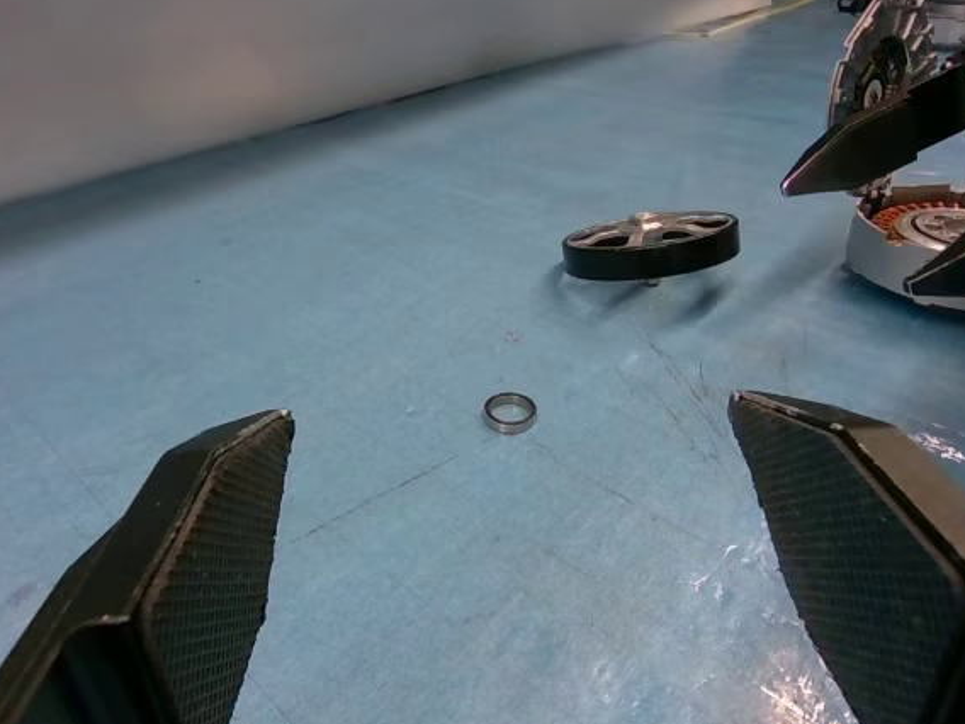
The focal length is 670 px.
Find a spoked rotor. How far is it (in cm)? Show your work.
Position in the image: (649, 242)
Edge pixels: (563, 247), (739, 247)
Size in pixels = 739 - 563 = 176 px
Actual size ~ 7.7 cm
Distance = focal length * actual size / size in pixels = 670 * 7.7 / 176 = 29.3 cm
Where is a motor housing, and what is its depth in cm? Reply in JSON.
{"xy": [923, 242], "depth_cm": 28.1}
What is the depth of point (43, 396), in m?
0.276
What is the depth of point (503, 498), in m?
0.214
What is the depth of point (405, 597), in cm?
18.5
